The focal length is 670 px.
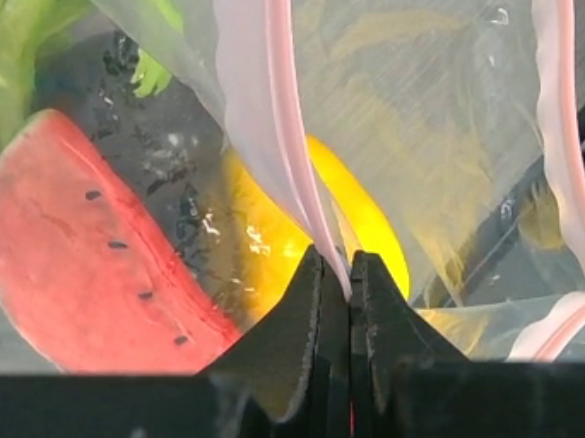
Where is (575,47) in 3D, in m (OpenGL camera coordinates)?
(0.214, 0.130, -0.482)

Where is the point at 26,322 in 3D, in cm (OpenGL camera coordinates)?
(-9.0, -3.5, -24.1)

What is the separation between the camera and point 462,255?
1.632 ft

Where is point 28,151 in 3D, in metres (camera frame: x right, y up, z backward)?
(-0.084, 0.022, -0.222)

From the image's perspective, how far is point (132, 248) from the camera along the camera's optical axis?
22.4cm

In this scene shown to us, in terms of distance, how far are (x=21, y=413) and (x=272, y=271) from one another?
0.672ft

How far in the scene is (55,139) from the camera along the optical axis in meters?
0.219

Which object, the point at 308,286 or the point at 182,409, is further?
the point at 308,286

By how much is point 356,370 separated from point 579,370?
55mm

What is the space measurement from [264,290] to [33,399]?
0.206 meters

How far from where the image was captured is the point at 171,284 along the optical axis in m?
0.227

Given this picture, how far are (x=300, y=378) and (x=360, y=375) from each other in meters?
0.010

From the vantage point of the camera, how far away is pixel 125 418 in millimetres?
34

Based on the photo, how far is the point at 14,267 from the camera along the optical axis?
23.5 centimetres

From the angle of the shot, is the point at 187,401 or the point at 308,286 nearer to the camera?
the point at 187,401

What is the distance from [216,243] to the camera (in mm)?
240

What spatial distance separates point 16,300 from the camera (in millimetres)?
240

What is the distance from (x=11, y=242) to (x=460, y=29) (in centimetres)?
31.9

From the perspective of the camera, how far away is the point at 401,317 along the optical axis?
0.327 feet

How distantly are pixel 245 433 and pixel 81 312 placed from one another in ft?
0.682
